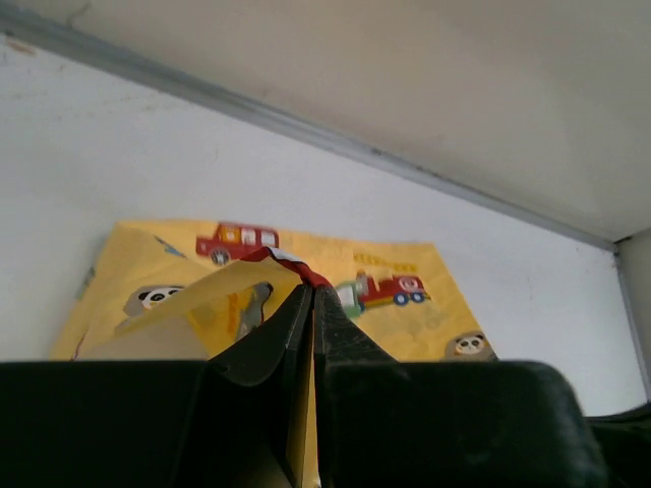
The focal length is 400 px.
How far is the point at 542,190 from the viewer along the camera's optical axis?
2.329 ft

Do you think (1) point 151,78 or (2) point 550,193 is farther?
(2) point 550,193

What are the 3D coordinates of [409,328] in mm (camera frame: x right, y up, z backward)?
(103, -101, -507)

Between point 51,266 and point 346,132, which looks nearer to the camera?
point 51,266

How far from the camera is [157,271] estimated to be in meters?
0.38

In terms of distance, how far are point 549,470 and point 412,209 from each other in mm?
604

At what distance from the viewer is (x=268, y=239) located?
479mm

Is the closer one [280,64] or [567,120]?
[280,64]

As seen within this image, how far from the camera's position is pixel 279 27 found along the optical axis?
460 millimetres

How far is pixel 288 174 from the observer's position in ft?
1.78

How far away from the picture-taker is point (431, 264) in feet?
1.90

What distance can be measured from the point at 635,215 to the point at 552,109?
15.08 inches

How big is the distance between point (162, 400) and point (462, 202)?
2.266ft

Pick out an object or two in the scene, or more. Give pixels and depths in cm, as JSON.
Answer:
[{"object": "cloth", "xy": [407, 305], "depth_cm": 51.9}]

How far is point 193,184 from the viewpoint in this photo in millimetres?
478

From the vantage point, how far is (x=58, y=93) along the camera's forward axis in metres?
0.45

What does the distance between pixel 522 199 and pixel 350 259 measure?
0.41 m

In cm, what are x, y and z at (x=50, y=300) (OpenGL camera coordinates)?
(-26.4, -4.8, -37.3)
